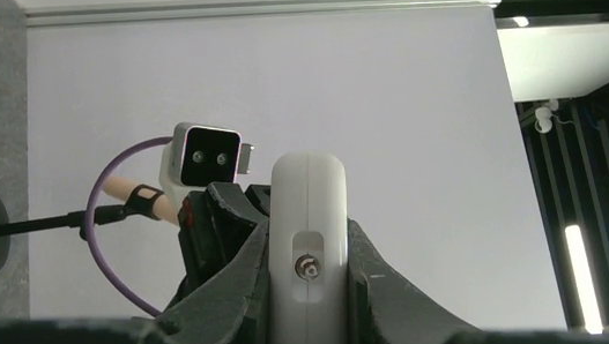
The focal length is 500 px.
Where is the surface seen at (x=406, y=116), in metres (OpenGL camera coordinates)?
(0.203, 0.112, -0.985)

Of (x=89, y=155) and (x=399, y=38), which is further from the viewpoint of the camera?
(x=399, y=38)

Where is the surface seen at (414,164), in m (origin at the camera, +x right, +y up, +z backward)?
(0.214, 0.015, -0.964)

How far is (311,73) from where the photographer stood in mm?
984

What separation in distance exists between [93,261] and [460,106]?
29.45 inches

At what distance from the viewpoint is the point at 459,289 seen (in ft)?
3.011

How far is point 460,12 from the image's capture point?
41.37 inches

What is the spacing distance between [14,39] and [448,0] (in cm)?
83.1

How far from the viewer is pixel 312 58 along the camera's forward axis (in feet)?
3.252

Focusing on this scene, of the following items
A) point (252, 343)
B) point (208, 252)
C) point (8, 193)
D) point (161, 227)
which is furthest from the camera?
point (161, 227)

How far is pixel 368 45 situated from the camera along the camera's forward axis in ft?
3.314

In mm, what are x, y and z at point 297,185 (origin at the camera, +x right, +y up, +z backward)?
(-1, -3, -109)

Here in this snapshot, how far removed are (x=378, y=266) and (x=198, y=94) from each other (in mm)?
882

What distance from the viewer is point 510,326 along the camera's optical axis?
912mm

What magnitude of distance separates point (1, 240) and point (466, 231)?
76.8cm

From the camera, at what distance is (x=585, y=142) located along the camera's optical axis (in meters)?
2.386

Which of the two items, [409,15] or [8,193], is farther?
[409,15]

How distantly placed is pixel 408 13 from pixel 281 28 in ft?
0.890

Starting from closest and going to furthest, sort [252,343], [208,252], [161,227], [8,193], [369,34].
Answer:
[252,343]
[208,252]
[8,193]
[161,227]
[369,34]

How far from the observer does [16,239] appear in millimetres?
778

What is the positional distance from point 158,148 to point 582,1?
57.14 inches

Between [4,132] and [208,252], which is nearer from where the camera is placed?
[208,252]

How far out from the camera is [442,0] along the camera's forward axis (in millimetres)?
1040
